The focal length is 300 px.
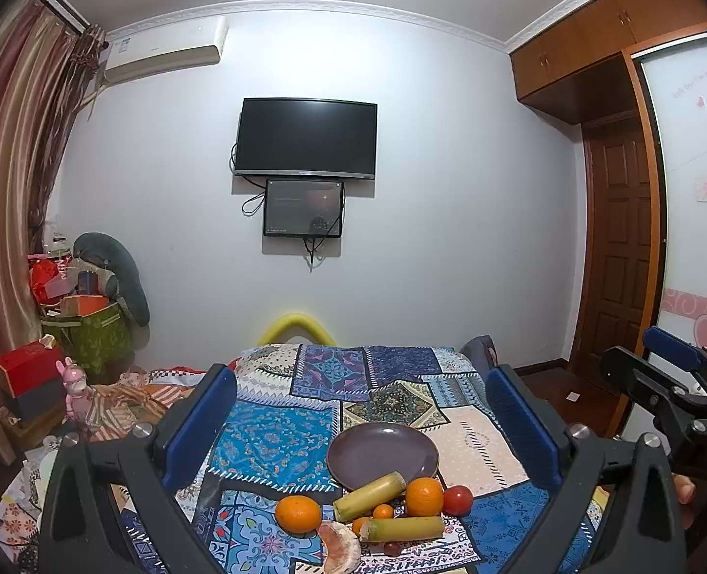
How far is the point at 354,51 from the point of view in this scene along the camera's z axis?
4.544 feet

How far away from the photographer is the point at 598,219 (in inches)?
64.80

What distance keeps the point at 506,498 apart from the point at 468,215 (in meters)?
1.587

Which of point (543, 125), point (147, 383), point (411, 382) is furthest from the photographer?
point (543, 125)

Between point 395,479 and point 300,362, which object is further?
point 300,362

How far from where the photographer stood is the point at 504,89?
61.70 inches

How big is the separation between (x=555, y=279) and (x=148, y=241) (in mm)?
2701

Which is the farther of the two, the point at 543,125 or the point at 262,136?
the point at 543,125

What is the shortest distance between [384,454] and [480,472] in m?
0.178

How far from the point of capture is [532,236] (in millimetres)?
1769

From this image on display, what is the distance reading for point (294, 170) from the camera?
4.584 ft

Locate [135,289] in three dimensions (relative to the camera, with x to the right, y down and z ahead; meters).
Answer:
(-1.170, 0.021, 1.294)

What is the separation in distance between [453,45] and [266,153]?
147.2cm

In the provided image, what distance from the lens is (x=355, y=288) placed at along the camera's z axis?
1.618 metres

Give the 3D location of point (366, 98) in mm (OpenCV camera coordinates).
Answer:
(69, -1065, 1454)

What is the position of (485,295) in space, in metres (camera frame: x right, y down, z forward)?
(0.834, 0.056, 1.768)

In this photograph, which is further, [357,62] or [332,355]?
[357,62]

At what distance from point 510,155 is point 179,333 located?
2323 mm

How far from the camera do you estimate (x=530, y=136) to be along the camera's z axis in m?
1.656

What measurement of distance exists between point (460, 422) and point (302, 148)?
1.373 m

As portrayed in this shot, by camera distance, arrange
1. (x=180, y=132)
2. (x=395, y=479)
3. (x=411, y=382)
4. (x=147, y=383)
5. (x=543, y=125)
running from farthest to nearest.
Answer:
(x=543, y=125) → (x=180, y=132) → (x=147, y=383) → (x=411, y=382) → (x=395, y=479)

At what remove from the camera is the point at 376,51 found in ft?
4.606

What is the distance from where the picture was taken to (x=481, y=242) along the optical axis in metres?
1.704
